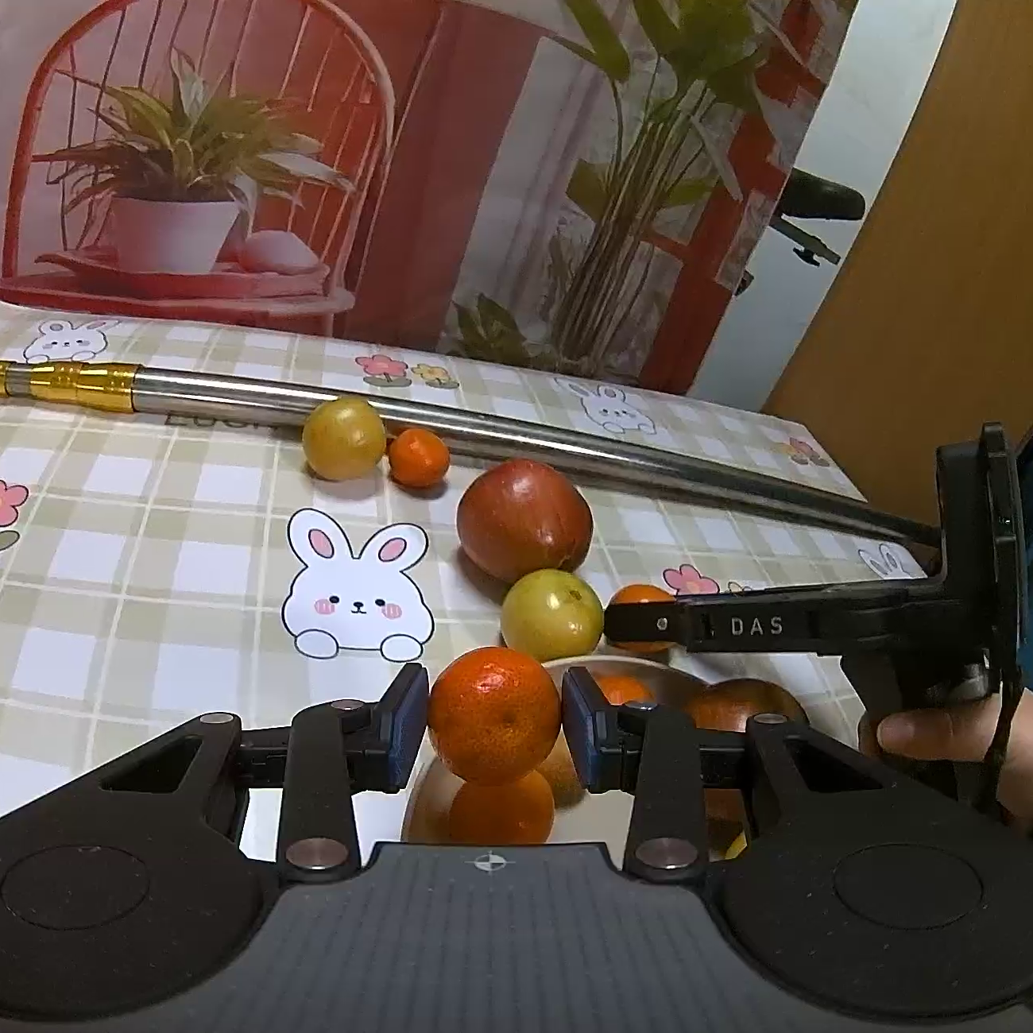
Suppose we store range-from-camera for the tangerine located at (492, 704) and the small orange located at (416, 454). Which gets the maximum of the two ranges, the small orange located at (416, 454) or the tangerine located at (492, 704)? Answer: The small orange
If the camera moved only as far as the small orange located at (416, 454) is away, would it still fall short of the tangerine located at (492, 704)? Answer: No
